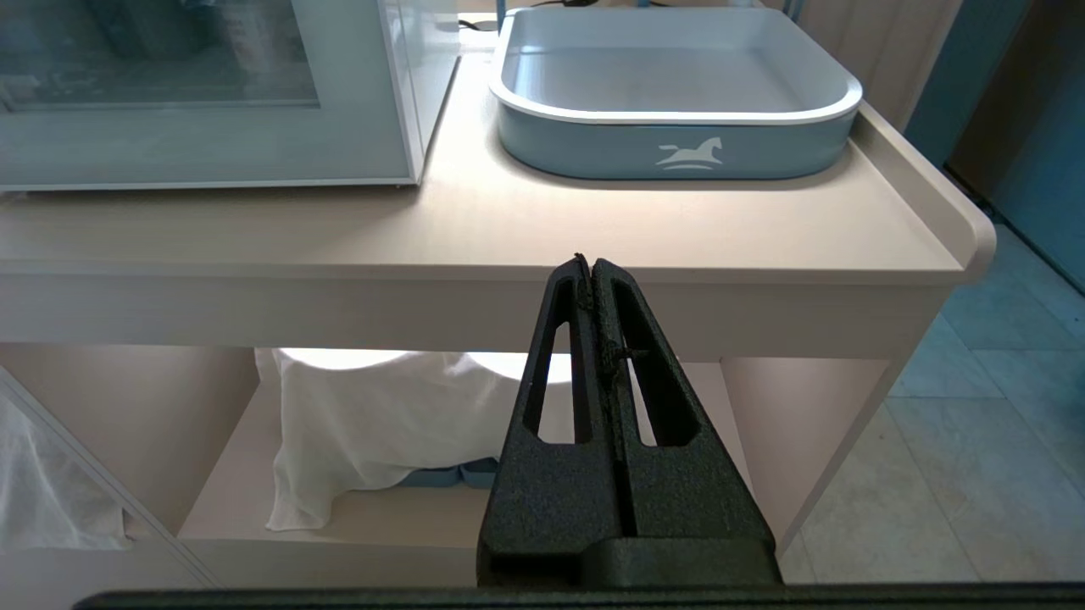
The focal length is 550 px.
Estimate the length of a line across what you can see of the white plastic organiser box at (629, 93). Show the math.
True size ≈ 32.7 cm
Edge pixels: (494, 93), (861, 93)
Size in the image = 861 − 494 = 367 px
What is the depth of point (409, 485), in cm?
79.5
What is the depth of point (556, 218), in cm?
44.3
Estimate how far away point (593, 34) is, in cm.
71.0
